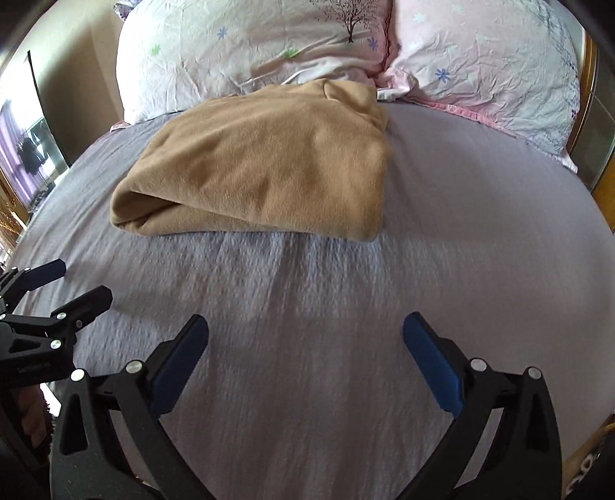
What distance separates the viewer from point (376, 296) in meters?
0.123

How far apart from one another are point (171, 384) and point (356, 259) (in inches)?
4.56

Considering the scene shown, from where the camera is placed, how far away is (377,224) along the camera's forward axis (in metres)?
0.111

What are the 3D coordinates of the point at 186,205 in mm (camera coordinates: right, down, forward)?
(-74, -28, 130)

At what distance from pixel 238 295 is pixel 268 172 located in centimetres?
7.0

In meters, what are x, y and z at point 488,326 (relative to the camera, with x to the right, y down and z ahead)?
(0.109, 0.045, 0.104)

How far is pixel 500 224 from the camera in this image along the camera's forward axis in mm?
150

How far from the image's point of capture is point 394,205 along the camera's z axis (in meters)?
0.163

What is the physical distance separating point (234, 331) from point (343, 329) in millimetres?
57

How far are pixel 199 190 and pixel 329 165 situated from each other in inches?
2.95

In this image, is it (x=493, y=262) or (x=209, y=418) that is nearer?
(x=209, y=418)

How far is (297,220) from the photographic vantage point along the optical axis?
117 mm

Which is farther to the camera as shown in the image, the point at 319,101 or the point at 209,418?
the point at 319,101

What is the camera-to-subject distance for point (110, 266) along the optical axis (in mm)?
143

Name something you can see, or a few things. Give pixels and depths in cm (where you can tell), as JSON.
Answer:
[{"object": "sheet", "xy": [461, 231], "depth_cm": 14.7}, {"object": "window", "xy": [9, 95]}, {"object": "garment", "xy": [262, 169], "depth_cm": 12.5}]

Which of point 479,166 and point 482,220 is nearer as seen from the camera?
point 482,220

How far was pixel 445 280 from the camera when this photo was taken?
126 millimetres

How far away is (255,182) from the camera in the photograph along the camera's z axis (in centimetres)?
12.2
